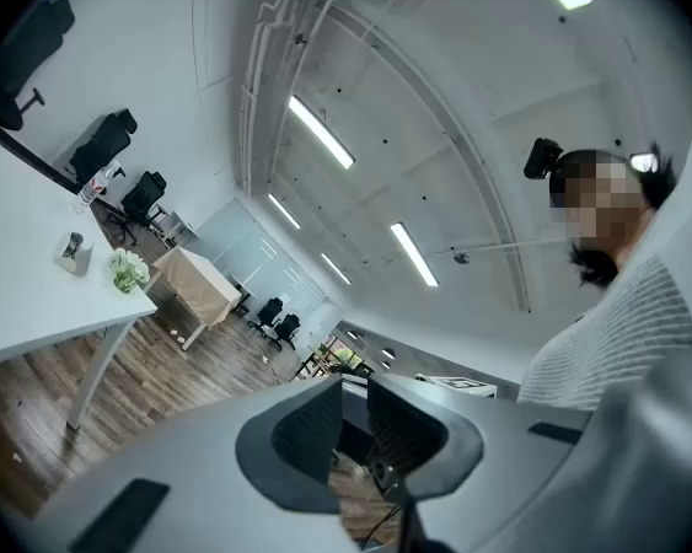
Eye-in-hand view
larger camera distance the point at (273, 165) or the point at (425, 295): The point at (425, 295)
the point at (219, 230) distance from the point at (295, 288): 8 ft
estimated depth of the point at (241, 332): 12 ft
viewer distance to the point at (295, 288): 17 ft
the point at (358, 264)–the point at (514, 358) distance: 14 ft
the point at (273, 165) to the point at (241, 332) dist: 12 ft
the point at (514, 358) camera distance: 7 ft
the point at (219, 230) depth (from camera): 14 ft
